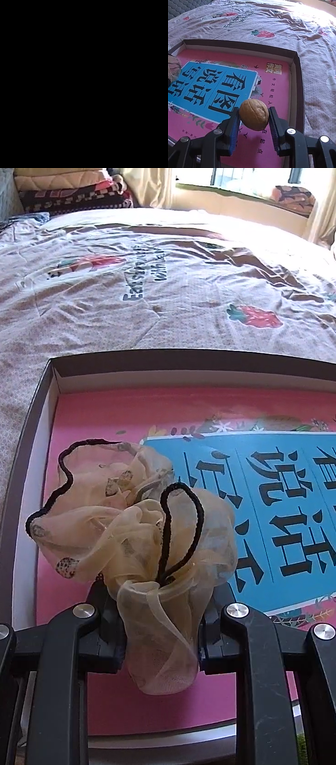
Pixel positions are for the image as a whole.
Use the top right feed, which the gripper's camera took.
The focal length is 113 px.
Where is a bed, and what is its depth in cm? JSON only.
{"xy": [329, 63], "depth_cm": 25.0}
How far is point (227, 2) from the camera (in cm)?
75.3
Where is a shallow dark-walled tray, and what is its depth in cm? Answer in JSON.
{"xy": [298, 70], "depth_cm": 18.5}
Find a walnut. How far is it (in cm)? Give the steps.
Location: (254, 114)
Endpoints: (239, 114), (268, 114)
Apparent span = 268 - 239 = 29 px
Actual span ≈ 2.8 cm
Distance = focal length * actual span / apparent span = 113 * 2.8 / 29 = 10.9 cm
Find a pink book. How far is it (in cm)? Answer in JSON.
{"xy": [223, 85], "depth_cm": 18.3}
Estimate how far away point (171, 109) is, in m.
0.140
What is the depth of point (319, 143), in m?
0.061
